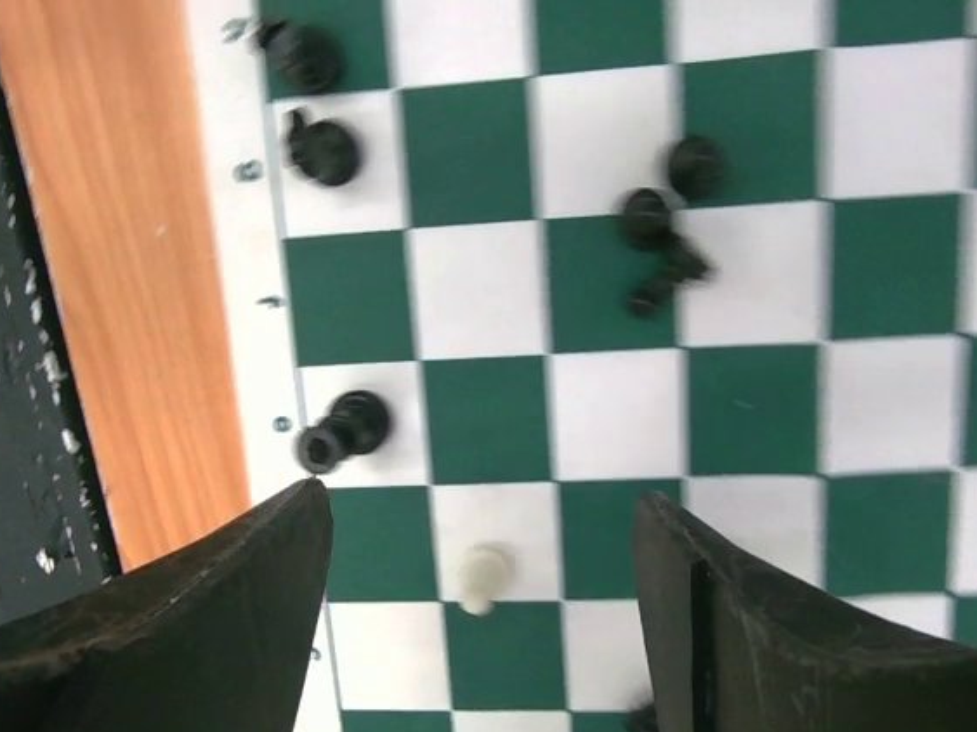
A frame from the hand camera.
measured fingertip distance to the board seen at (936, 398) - 13.4 cm
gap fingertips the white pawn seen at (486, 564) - 7.6 cm
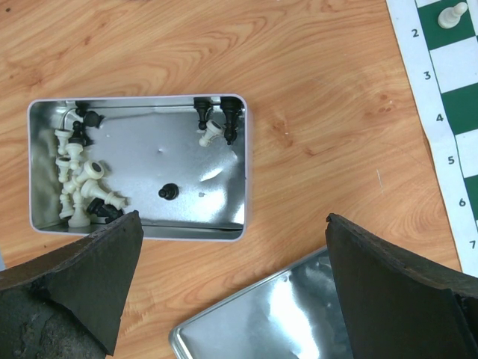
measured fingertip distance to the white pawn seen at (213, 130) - 15.3 cm
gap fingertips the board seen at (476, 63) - 25.6 cm
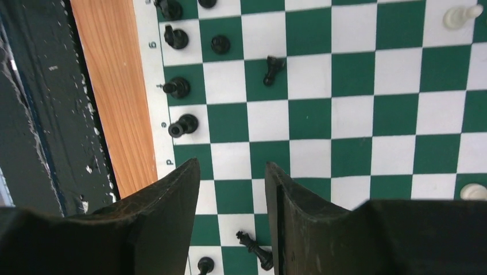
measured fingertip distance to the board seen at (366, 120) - 13.9 cm
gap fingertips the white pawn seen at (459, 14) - 21.3 cm
